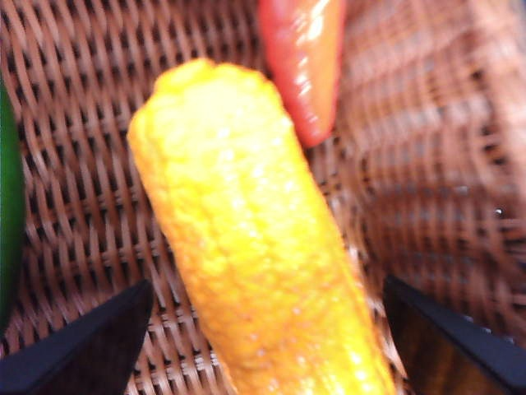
finger alignment to the carrot at (x=305, y=58) (centimetres)	right 1.0, then up 7.1
wrist cam up-down from the tool axis to the corn at (x=254, y=248) (centimetres)	up 2.7
the woven basket at (x=410, y=165) left or right of hand	right
